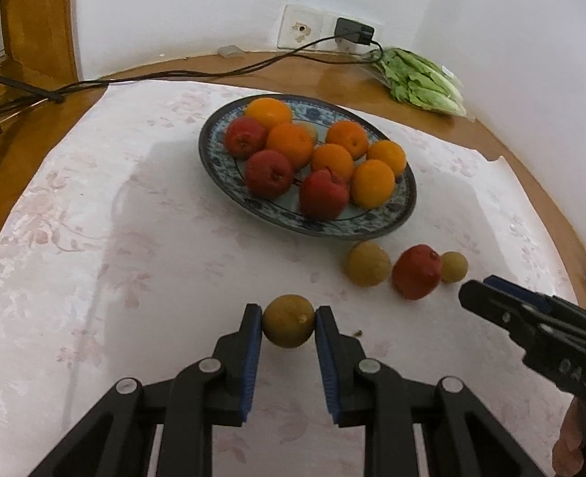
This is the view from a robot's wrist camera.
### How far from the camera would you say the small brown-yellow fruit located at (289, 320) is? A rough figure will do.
11 centimetres.

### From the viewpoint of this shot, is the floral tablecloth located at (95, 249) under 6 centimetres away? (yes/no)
No.

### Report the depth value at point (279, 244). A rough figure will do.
17 centimetres.

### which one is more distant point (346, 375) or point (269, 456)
Point (269, 456).

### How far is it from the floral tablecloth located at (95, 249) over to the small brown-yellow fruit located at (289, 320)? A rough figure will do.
12 centimetres.

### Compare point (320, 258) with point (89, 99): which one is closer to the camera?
Point (320, 258).

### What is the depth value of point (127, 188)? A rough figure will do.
16 centimetres.

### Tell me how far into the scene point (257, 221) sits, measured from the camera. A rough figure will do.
17 centimetres.

